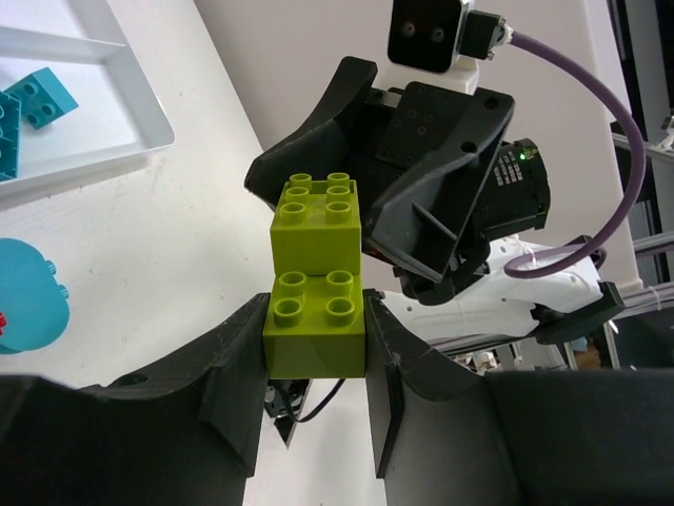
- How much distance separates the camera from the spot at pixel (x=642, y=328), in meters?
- 3.097 meters
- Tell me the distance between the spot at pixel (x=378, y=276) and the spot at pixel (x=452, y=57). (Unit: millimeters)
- 614 millimeters
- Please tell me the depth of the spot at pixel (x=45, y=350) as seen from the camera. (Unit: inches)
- 10.7 inches
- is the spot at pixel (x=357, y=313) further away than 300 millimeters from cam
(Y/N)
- N
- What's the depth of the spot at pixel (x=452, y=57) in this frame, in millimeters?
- 237 millimeters
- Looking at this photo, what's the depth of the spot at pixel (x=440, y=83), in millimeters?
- 245 millimeters
